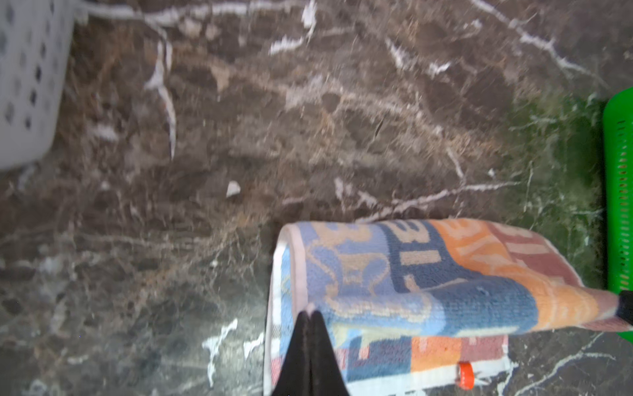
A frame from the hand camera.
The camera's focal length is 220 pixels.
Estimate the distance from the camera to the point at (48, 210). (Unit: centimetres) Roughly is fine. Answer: The point at (48, 210) has a depth from the camera of 13 cm.
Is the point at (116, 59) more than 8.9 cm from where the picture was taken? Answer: yes
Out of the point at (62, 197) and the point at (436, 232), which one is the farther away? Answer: Comparing the point at (436, 232) and the point at (62, 197), the more distant object is the point at (436, 232).
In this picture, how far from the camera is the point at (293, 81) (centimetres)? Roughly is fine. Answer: Looking through the camera, the point at (293, 81) is about 17 cm away.
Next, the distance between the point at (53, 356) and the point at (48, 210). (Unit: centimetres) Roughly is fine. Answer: Measured in 3D, the distance from the point at (53, 356) to the point at (48, 210) is 8 cm.
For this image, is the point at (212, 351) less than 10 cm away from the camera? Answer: no
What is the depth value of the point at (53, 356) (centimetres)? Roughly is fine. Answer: Along the camera's viewing axis, the point at (53, 356) is 13 cm out.
